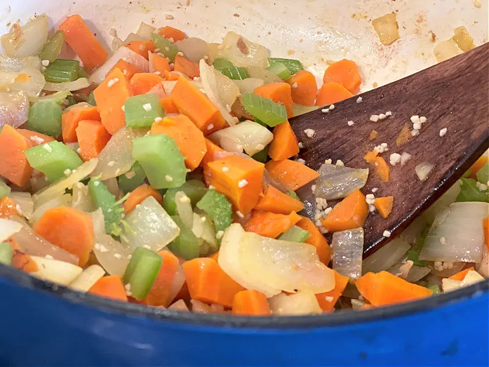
which one is more distant pixel x=124, y=8 or the diced carrot at x=389, y=289
Format: JSON
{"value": "pixel x=124, y=8"}
which one is more distant the translucent onion piece at x=243, y=137 or the carrot slice at x=209, y=282
Format: JSON
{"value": "translucent onion piece"}
which one is more distant pixel x=306, y=81 or pixel x=240, y=289
Format: JSON
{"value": "pixel x=306, y=81"}
Under 39cm from the camera, the chopped celery at x=53, y=159? Format: JSON
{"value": true}
Depth estimate for pixel x=246, y=250, please. [cm] Format: JSON
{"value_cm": 23.7}
So how far is the chopped celery at x=53, y=159 from the diced carrot at x=389, y=289, in cm? Format: JSON
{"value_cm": 11.4}
